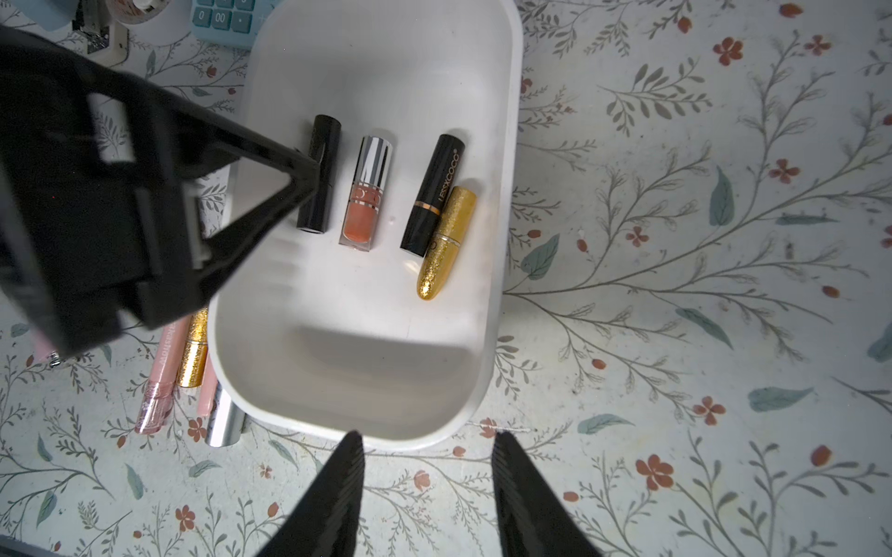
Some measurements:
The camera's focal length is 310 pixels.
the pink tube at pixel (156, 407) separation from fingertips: 280 millimeters
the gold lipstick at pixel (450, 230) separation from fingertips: 140 millimeters
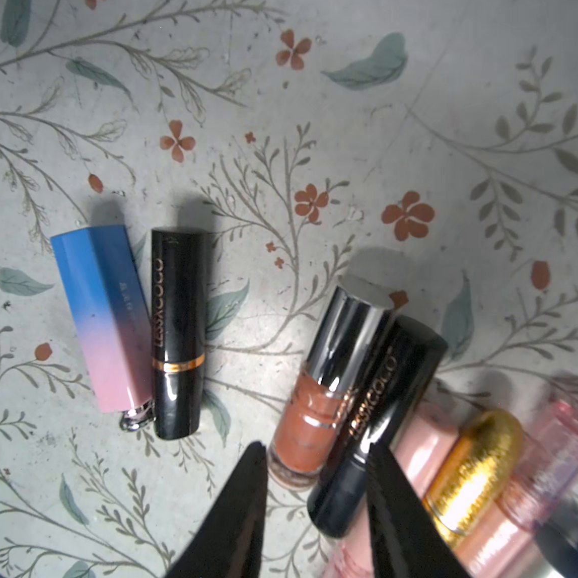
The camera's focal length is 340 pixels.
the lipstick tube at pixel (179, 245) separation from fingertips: 80 millimeters
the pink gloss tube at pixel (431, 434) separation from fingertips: 42 millimeters
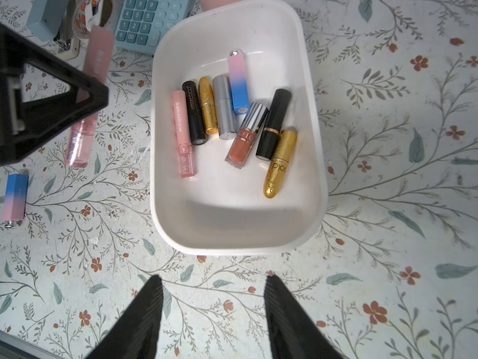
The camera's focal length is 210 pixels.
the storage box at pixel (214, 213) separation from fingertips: 166 millimeters
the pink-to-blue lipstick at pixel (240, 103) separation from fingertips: 209 millimeters
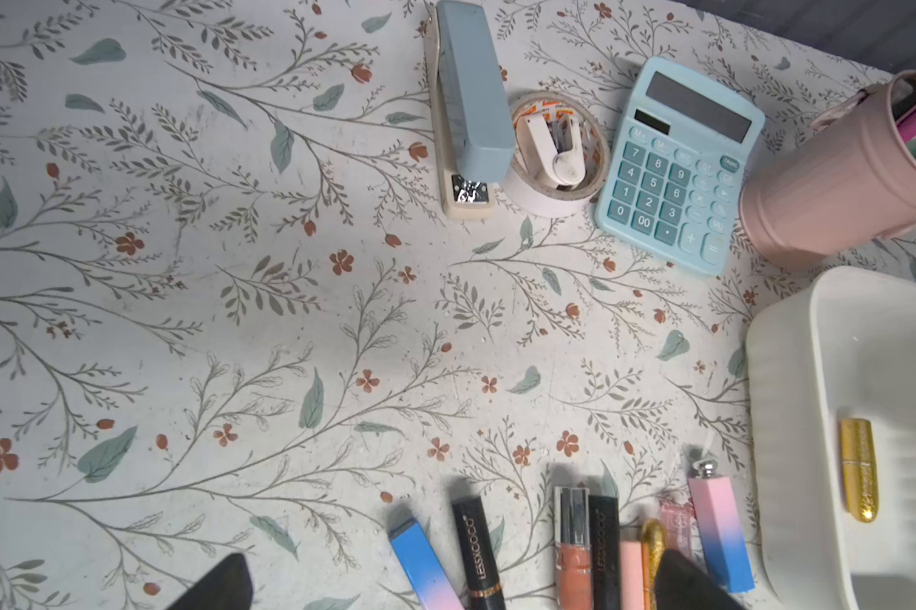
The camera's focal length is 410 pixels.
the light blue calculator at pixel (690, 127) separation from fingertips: 392 millimeters
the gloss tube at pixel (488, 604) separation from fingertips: 167 millimeters
